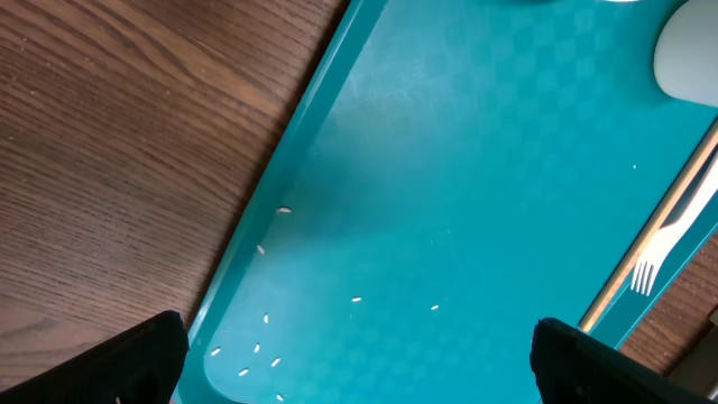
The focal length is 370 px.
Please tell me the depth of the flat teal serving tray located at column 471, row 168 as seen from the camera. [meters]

0.213 m, roughly.

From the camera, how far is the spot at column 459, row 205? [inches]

Around 8.7 in.

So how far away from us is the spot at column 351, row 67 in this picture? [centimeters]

About 17.8 cm from the camera.

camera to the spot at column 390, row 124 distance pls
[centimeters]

The camera is 19.3 cm from the spot at column 390, row 124.

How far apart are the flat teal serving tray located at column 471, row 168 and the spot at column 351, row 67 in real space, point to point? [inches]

roughly 3.6 in

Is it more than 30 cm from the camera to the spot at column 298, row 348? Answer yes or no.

no

